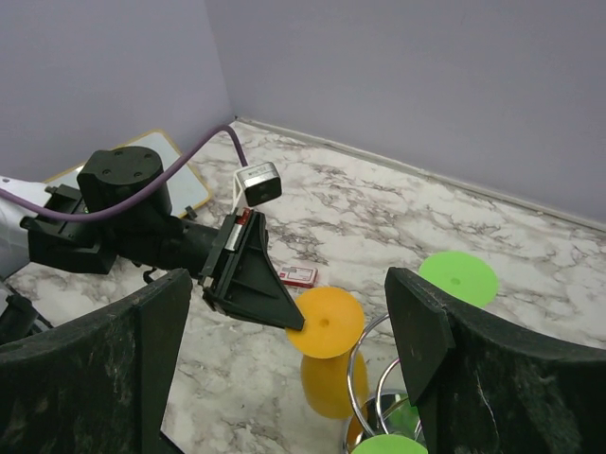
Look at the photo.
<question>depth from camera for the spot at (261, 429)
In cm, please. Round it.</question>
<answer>51 cm</answer>
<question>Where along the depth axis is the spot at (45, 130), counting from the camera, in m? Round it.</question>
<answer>0.77 m</answer>
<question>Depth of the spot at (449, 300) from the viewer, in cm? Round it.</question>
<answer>10 cm</answer>
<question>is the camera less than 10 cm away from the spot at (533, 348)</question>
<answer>yes</answer>
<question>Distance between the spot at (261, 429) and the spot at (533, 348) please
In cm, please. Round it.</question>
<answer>52 cm</answer>
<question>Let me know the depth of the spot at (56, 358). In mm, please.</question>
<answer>67 mm</answer>
